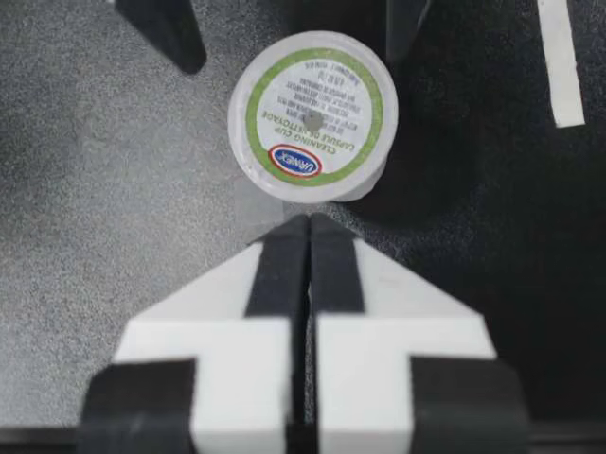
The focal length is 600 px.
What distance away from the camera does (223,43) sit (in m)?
0.226

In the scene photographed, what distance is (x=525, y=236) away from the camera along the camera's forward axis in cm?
19.0

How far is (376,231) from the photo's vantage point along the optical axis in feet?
0.663

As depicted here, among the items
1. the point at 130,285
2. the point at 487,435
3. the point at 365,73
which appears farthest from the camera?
the point at 130,285

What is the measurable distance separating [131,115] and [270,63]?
0.088m

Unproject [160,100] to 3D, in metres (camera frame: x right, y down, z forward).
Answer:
(-0.054, -0.052, 0.231)

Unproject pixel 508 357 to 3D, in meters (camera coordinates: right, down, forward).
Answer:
(0.065, 0.038, 0.187)

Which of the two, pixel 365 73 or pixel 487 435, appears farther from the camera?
pixel 365 73

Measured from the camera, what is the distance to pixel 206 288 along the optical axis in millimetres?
82

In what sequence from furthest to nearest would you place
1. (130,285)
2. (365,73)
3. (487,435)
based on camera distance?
(130,285), (365,73), (487,435)

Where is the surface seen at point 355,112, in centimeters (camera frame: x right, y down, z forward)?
(1.5, -3.3, 16.2)

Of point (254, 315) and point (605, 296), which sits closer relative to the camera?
point (254, 315)

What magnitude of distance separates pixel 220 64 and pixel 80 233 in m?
0.084

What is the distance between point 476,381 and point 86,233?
200 millimetres

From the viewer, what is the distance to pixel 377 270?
0.285 feet

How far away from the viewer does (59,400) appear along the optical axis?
22.9 centimetres

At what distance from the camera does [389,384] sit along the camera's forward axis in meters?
0.061

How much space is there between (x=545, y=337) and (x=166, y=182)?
0.466 feet

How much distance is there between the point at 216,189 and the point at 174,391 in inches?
6.46

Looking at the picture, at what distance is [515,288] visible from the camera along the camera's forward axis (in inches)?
7.44

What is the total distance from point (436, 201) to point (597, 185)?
49mm

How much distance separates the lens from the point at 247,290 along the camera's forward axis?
0.081m
